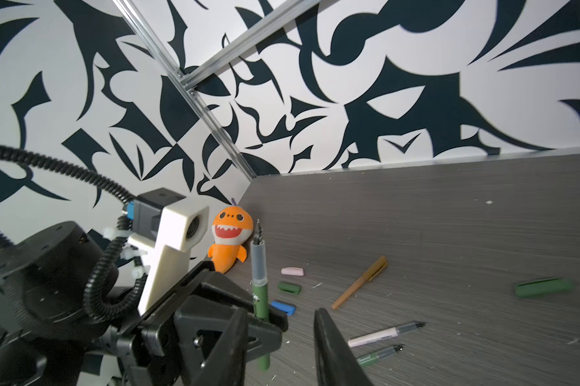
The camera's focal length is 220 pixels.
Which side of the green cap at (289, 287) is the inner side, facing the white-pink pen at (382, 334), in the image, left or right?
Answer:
Right
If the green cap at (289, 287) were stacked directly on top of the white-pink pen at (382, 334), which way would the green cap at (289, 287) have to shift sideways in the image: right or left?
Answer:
Right
